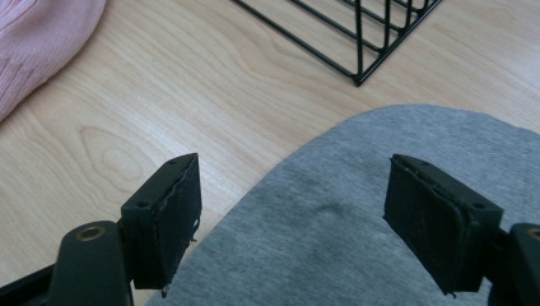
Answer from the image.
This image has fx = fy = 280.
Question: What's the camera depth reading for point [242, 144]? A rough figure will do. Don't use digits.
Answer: one hundred fifty-three millimetres

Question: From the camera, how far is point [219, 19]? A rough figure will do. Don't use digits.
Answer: one hundred ninety-six millimetres

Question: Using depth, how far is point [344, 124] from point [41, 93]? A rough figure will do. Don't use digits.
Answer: one hundred seventy-three millimetres

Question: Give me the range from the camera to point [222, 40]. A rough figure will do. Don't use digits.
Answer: one hundred eighty-seven millimetres

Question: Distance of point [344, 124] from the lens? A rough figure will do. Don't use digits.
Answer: one hundred fifty-three millimetres

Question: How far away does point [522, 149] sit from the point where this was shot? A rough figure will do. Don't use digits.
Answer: one hundred fifty-eight millimetres

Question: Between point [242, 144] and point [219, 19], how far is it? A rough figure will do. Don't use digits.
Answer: one hundred two millimetres

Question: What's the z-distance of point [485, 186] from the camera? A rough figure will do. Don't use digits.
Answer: one hundred forty-eight millimetres

